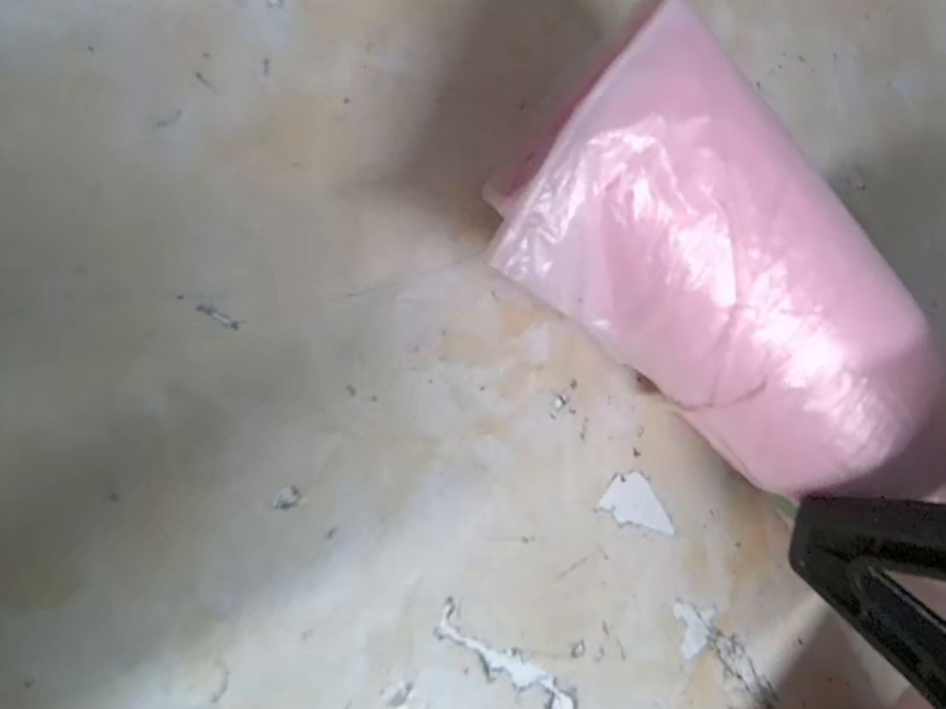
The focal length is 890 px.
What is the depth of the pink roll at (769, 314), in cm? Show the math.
Actual size ≈ 4.7 cm
Edges: (665, 395), (868, 239)
Size in the image = sqrt((868 - 665)^2 + (395 - 239)^2) = 256 px
Distance = focal length * actual size / size in the image = 890 * 4.7 / 256 = 16.3 cm
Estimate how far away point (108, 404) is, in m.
0.140
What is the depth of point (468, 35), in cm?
18.8
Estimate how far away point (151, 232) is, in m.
0.148
